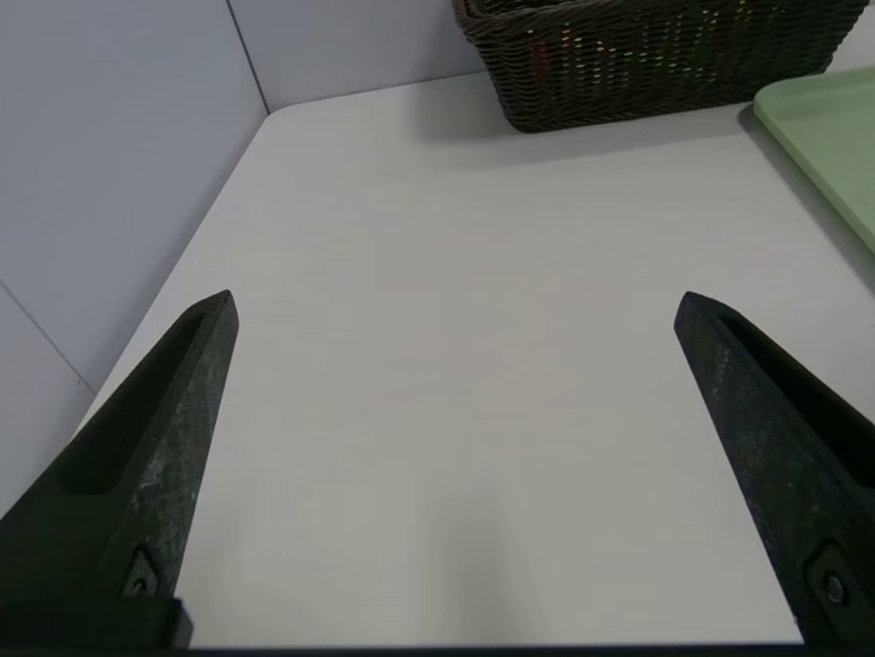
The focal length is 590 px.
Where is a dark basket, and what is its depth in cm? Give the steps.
Pixel: (651, 63)
Edges: (485, 67), (827, 67)
Apparent size = 827 − 485 = 342 px
Actual size ≈ 24.9 cm
Distance = focal length × actual size / apparent size = 590 × 24.9 / 342 = 43.0 cm
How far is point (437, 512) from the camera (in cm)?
24.4
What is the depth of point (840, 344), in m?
0.260
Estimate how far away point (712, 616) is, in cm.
19.4
